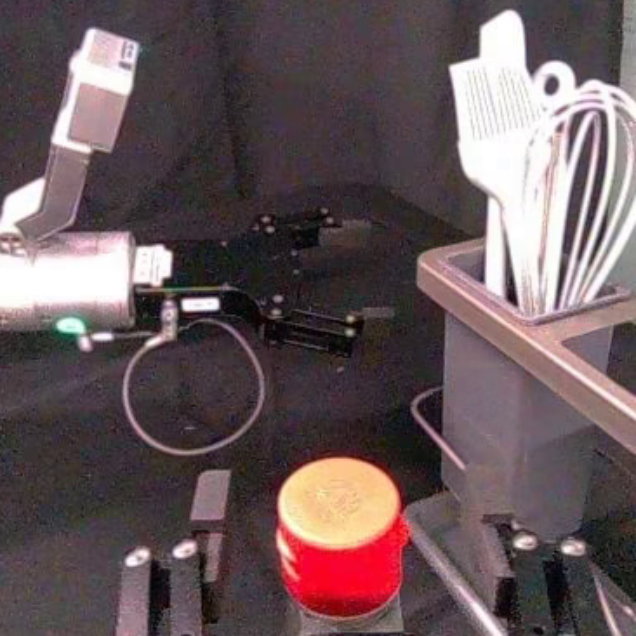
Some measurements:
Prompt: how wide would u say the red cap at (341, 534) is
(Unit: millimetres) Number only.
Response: 30

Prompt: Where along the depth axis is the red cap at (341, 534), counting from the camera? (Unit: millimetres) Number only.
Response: 150

